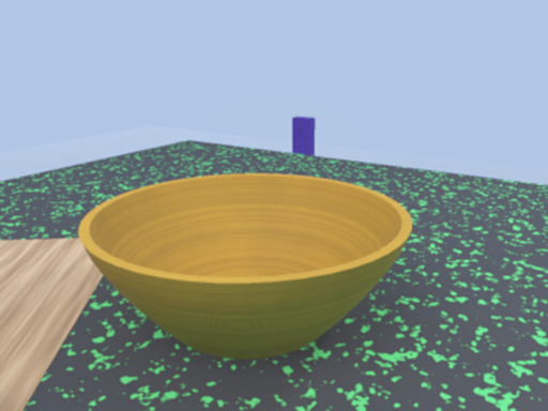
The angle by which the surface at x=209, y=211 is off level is 59 deg.
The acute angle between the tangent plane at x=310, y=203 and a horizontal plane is 61 deg.
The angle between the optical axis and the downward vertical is 72 deg.
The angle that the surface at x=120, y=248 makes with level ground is 59 deg.
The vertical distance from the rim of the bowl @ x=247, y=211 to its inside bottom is 56 millimeters.
